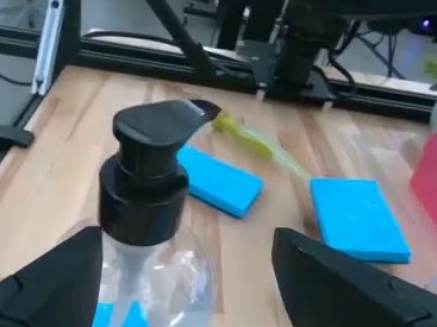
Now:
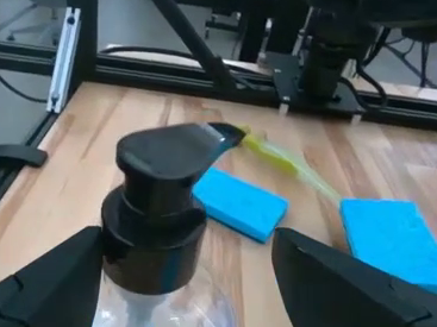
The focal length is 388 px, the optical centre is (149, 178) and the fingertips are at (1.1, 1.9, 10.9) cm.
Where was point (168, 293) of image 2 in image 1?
[156, 245]
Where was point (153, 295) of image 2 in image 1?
[142, 247]
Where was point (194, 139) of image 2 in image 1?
[178, 113]
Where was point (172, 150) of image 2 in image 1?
[159, 121]
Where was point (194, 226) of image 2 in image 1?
[178, 188]
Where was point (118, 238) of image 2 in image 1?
[114, 197]
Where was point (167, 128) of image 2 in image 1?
[154, 104]
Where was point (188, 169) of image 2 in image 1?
[173, 137]
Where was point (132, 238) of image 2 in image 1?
[126, 196]
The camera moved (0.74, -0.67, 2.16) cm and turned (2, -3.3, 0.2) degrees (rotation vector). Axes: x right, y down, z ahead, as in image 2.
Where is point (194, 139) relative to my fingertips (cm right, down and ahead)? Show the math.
In image 1: (178, 113)
Lens distortion: small
Without the rotation = (178, 113) rotated by (-2, 3.3, -0.2) degrees = (200, 126)
Disparity in y = 126 − 139 = -13 px
Pixels from centre = 126 − 178 = -52 px
Depth = (focal length × move down − pixels from centre × move ahead) ÷ disparity = (388 × (-0.67) − (-52) × 2.16) ÷ (-13) = (-259.96 − (-112.32)) ÷ (-13) = -147.64 ÷ (-13) = 11.4 cm
Right of the camera = (x − centre x) × depth ÷ focal length = (194 − 149) × 11.4 ÷ 388 = 1.3 cm
Down from the camera = (y − centre y) × depth ÷ focal length = (139 − 178) × 11.4 ÷ 388 = -1.1 cm
From the fingertips = (right, down, depth) − fingertips = (1.3, -1.1, 11.4) − (1.1, 1.9, 10.9) = (0.2, -3.0, 0.5) cm
Between the fingers? no
